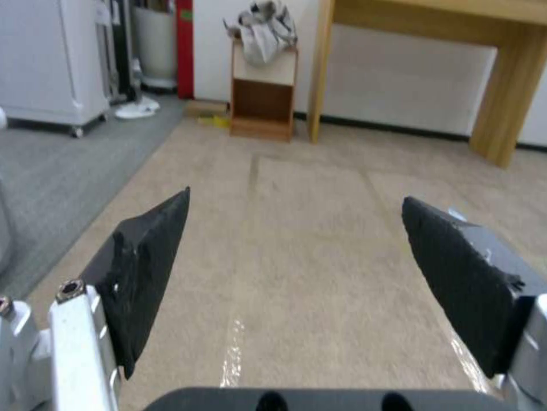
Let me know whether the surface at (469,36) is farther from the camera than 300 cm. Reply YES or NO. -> NO
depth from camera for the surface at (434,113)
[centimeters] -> Roughly 221.6 cm from the viewpoint.
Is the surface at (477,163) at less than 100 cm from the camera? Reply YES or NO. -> NO
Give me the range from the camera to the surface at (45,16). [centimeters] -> It's 130.8 cm away.
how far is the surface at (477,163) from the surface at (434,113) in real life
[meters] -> roughly 0.459 m
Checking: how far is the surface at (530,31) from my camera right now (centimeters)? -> 177.7 cm.
